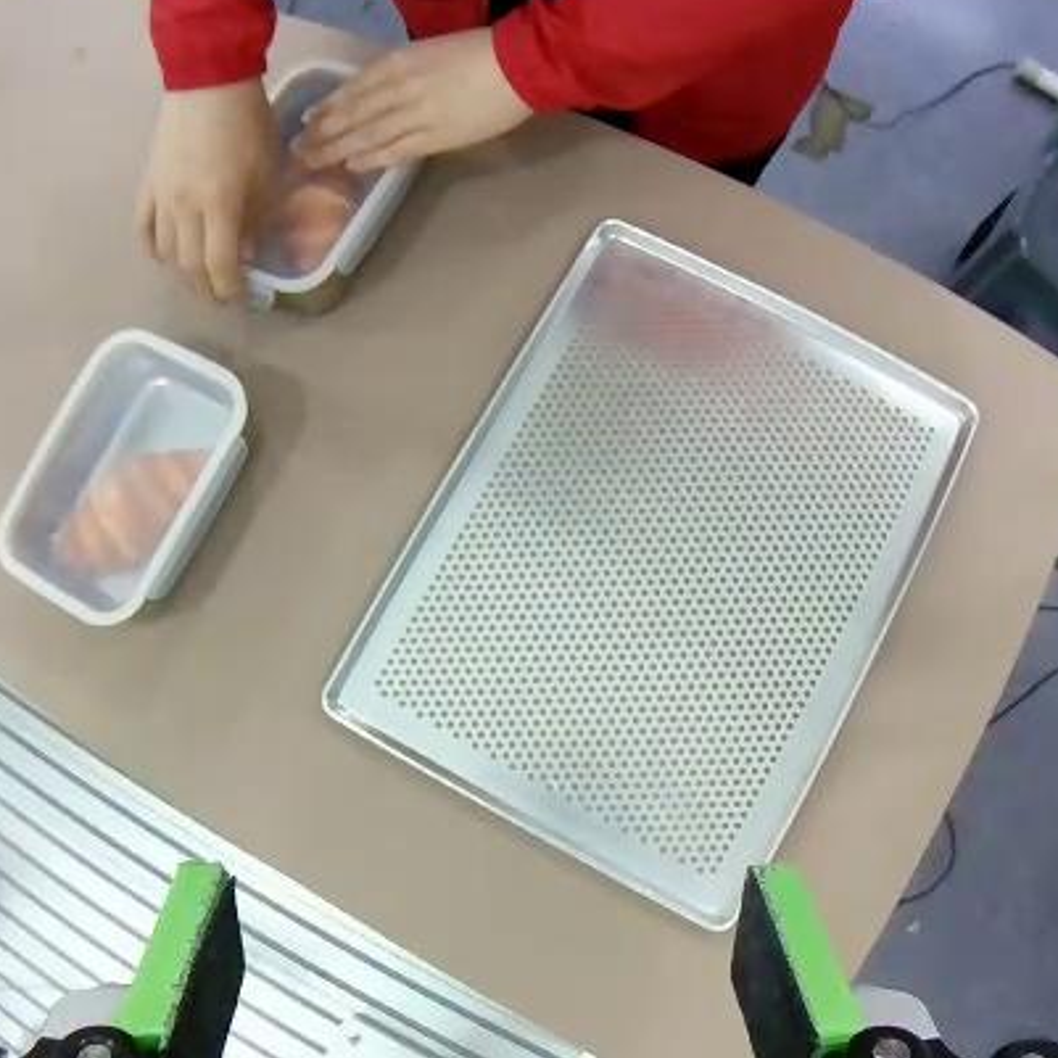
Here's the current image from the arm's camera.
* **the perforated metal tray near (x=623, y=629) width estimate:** 30.9 centimetres
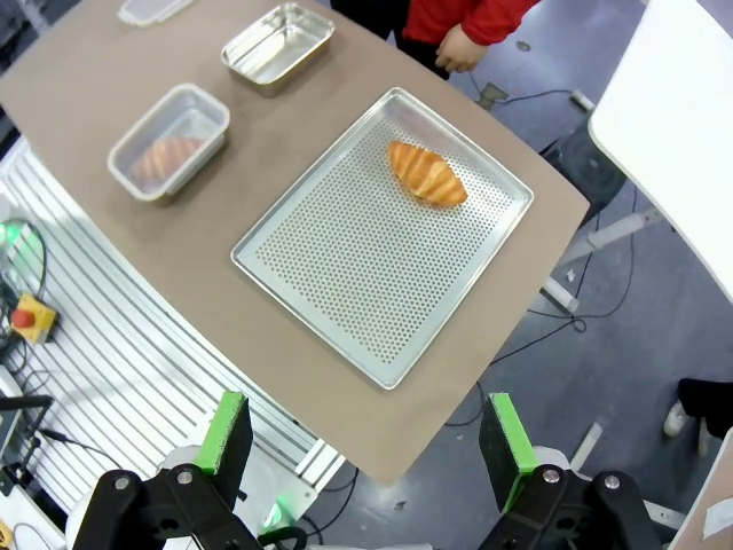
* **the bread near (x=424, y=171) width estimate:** 6.9 centimetres
